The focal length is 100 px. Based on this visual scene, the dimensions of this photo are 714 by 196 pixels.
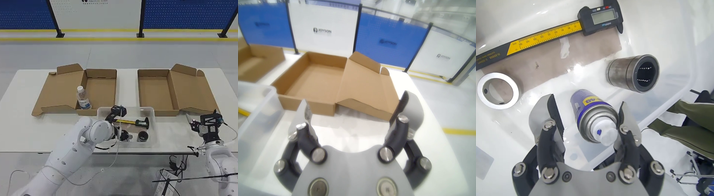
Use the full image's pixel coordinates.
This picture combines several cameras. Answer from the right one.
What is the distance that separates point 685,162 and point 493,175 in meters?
2.996

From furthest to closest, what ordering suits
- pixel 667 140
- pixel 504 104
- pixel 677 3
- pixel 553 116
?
1. pixel 667 140
2. pixel 677 3
3. pixel 504 104
4. pixel 553 116

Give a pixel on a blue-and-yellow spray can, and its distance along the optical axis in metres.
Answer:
[589,115], 0.100 metres

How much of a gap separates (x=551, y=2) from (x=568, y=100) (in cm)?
14.8

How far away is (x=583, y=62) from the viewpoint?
0.583ft

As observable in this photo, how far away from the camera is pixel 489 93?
0.135 meters

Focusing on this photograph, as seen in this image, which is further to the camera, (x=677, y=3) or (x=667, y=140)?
(x=667, y=140)

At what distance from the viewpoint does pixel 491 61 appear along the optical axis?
126mm

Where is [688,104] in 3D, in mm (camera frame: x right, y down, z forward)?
(780, 56, 838)

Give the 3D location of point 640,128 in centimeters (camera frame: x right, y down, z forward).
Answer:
(5.7, 3.8, 12.9)

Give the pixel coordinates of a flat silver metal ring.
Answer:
[480,90]

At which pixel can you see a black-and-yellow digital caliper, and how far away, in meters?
(547,35), 0.144 meters

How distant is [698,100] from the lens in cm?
95.6

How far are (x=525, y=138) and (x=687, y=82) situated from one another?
0.272 metres

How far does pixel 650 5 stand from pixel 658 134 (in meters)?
1.591

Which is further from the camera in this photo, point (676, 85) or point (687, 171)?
point (687, 171)

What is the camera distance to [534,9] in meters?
0.139

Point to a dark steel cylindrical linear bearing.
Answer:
[626,73]

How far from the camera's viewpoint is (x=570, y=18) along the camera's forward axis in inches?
6.19

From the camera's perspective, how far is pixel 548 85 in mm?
166

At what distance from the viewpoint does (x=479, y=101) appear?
0.135m
